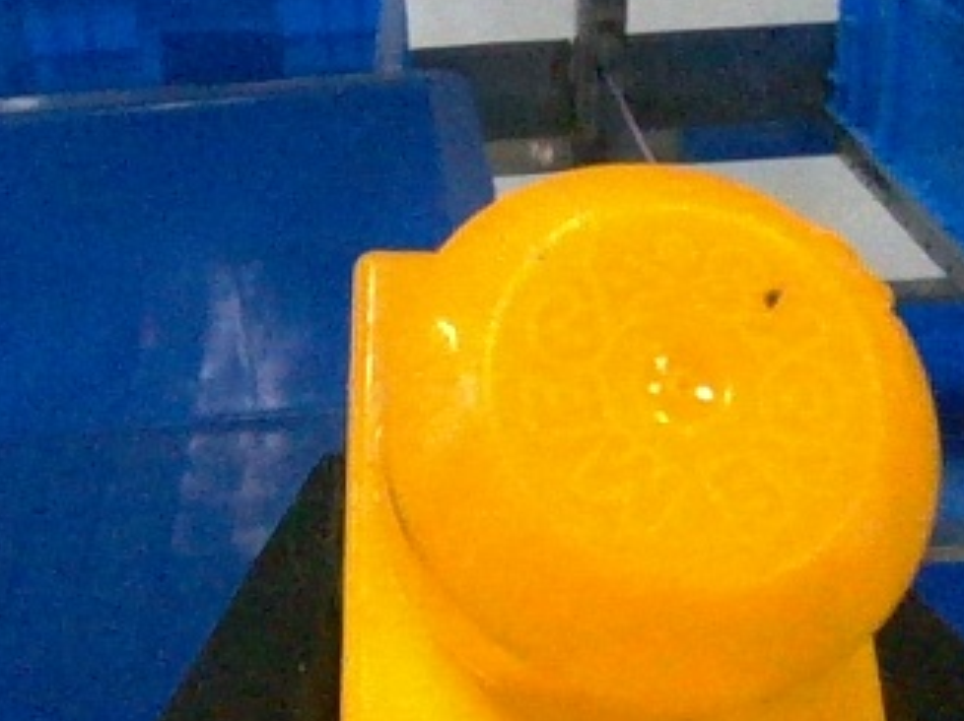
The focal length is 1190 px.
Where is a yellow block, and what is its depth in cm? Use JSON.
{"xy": [649, 456], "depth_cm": 6.1}
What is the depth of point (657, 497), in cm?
6.1
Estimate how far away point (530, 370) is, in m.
0.062
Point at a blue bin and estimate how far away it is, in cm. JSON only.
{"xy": [285, 7], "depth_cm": 95.8}
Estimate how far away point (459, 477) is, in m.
0.063
